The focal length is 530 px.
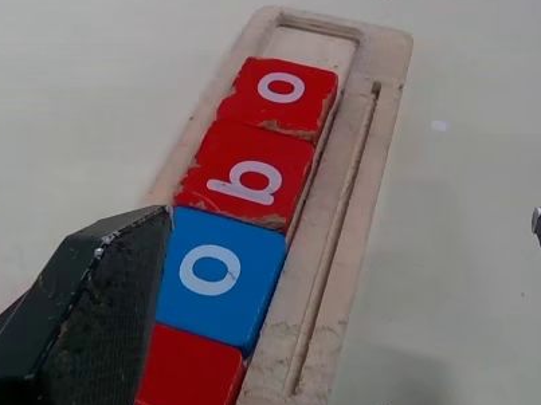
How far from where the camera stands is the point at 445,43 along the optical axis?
0.19 metres

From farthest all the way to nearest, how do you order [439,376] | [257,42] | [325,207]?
[257,42] > [325,207] > [439,376]

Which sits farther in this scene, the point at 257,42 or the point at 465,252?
the point at 257,42

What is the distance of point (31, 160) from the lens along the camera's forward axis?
163mm

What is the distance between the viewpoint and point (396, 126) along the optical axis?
0.17m

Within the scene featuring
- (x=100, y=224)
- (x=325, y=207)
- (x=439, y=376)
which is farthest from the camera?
(x=325, y=207)

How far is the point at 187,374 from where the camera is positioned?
113 millimetres

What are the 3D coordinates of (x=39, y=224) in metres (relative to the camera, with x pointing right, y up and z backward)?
(-0.063, -0.006, -0.150)

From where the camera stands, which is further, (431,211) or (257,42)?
(257,42)

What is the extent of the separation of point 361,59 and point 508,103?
2.06 inches

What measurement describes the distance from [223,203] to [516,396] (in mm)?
84

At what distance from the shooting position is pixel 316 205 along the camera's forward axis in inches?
5.65

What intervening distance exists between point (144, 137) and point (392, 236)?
3.26 inches

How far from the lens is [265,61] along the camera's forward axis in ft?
0.56

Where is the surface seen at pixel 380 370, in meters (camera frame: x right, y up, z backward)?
(0.025, -0.039, -0.121)

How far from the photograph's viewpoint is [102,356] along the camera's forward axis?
0.243 feet

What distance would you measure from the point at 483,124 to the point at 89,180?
125 mm

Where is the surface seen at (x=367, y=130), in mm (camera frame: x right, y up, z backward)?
(30, 22, -161)

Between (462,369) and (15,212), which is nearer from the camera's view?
(462,369)

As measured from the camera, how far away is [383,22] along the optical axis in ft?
0.66

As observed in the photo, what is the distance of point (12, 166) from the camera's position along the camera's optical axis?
16.1cm

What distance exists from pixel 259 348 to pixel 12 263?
70 millimetres

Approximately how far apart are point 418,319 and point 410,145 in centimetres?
5.8
